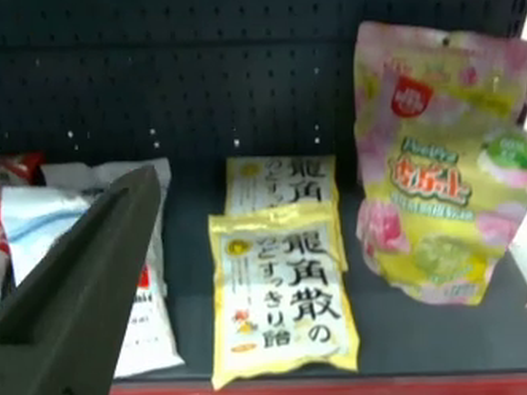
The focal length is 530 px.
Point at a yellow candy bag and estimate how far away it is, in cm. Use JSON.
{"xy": [282, 309], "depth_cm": 46.1}
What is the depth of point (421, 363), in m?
0.450
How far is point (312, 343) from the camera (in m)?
0.438
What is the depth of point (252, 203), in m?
0.560
